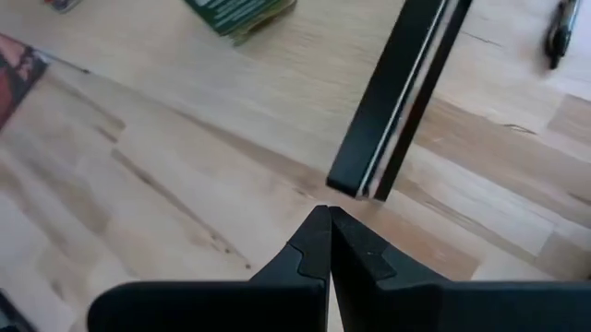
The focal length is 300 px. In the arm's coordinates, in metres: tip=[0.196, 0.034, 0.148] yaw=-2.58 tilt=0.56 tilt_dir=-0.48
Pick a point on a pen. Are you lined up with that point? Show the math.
Pen: pixel (554, 38)
Spot straight below the gripper: (370, 209)
Error right in the image ≈ 0.147 m
Error up in the image ≈ 0.136 m
Image right, in the arm's axes = (cos(yaw), sin(yaw)) = (cos(-2.58), sin(-2.58)) = (-0.846, -0.533)
Image up, in the arm's axes = (-sin(yaw), cos(yaw)) = (0.533, -0.846)
Move = error right · image right + error up · image up = 0.147 · (-0.846, -0.533) + 0.136 · (0.533, -0.846) = (-0.052, -0.193) m
Goal = tip + move = (0.196, 0.034) + (-0.052, -0.193) = (0.144, -0.159) m
Distance to move = √((-0.052)² + (-0.193)²) = 0.200 m
Lined up (within 0.02 m)? 0.200 ≥ 0.02, so no
